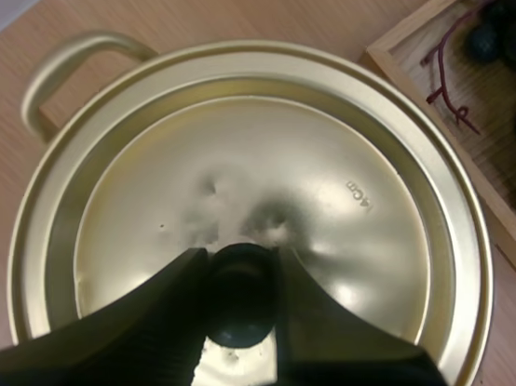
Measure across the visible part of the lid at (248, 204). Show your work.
Actual size ≈ 17.0 cm
Edge pixels: (35, 176), (485, 235)
Size in the image = sqrt((485 - 35)^2 + (235 - 176)^2) = 454 px
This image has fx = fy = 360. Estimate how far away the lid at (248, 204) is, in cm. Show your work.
Distance = focal length * actual size / size in the image = 360 * 17.0 / 454 = 13.5 cm
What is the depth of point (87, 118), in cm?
13.5
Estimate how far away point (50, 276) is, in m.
0.137
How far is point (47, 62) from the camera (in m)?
0.120
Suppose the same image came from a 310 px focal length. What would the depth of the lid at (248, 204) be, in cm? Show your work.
Distance = focal length * actual size / size in the image = 310 * 17.0 / 454 = 11.6 cm
